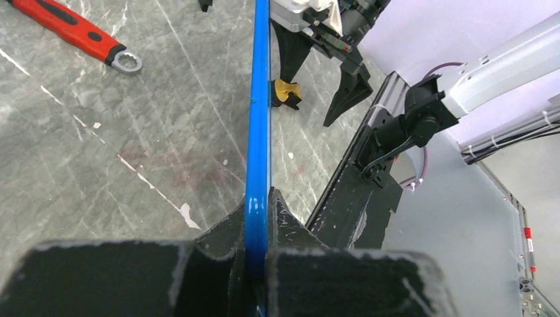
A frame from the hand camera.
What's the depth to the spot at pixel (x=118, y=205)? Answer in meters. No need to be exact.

~0.27 m

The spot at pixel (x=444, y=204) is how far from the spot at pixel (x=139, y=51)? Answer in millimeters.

~620 mm

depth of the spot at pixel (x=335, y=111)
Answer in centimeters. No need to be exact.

~39 cm

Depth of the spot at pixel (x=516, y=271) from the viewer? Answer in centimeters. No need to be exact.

~65 cm

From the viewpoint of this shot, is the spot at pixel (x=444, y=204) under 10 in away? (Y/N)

N

